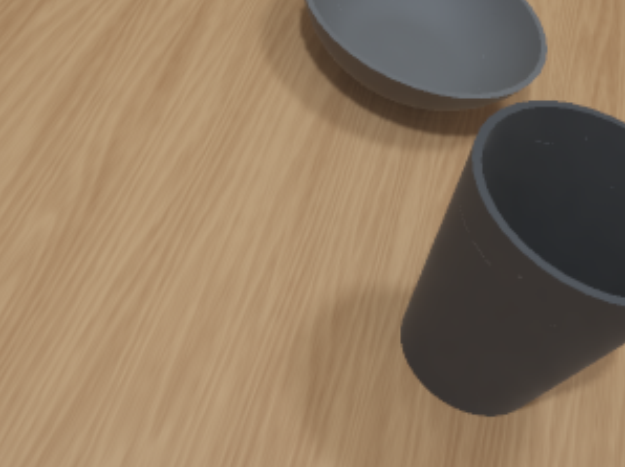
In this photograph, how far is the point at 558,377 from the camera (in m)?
0.280

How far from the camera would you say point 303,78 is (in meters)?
0.399

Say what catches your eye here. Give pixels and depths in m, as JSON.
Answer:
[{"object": "cup", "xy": [579, 220], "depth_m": 0.308}, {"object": "bowl", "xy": [420, 19], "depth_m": 0.447}]

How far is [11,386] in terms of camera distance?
26.2 cm

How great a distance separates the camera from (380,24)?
43.6 cm
